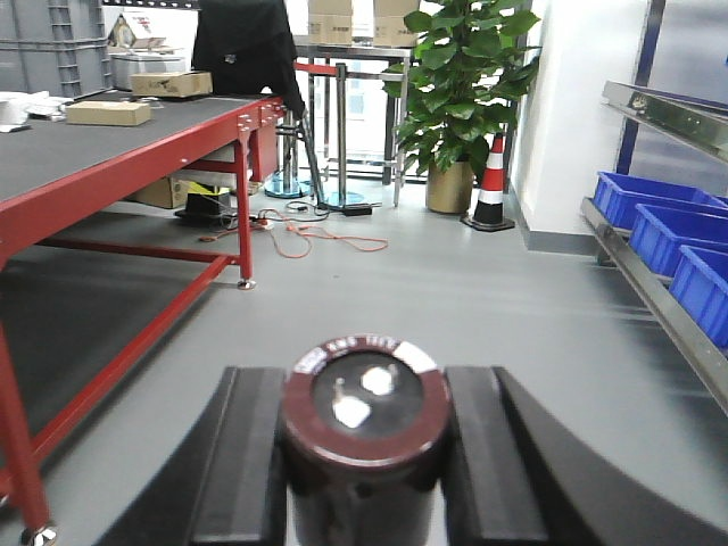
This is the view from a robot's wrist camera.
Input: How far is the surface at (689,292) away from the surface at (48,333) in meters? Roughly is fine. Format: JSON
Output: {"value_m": 2.2}
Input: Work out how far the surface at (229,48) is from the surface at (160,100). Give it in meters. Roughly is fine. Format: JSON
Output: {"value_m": 0.4}
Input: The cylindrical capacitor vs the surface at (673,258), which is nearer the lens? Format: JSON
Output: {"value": "cylindrical capacitor"}
